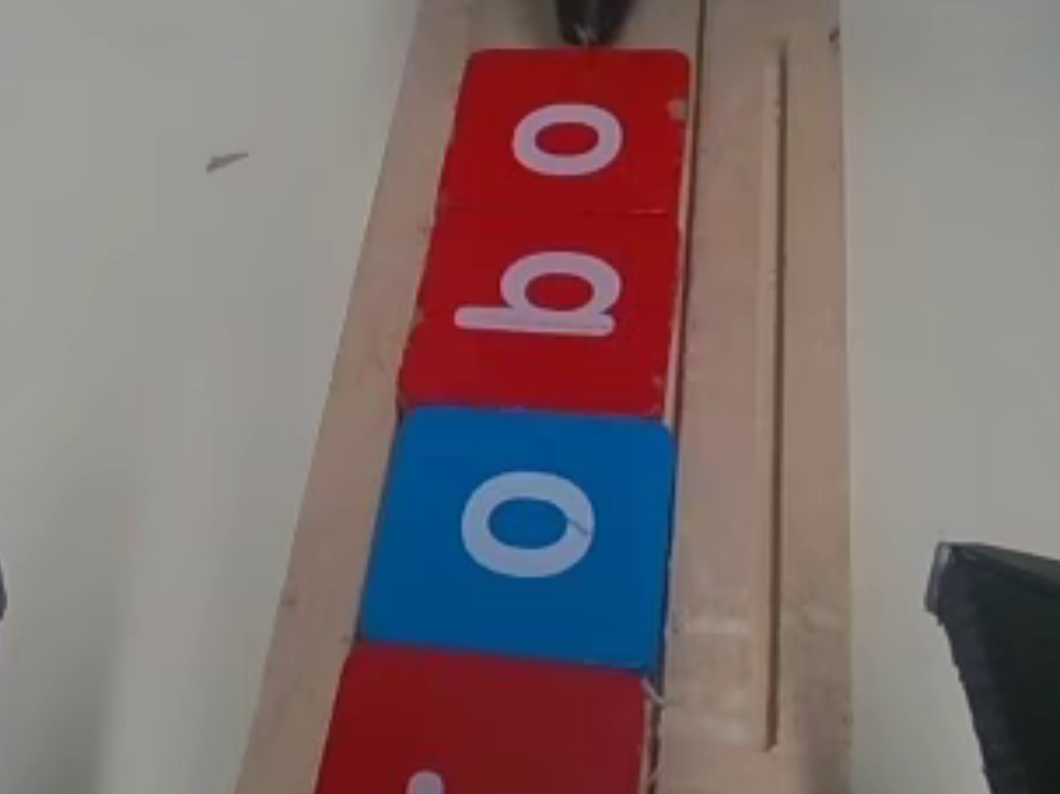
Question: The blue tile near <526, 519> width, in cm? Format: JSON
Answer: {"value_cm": 2.8}

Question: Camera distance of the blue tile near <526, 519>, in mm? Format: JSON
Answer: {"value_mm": 135}

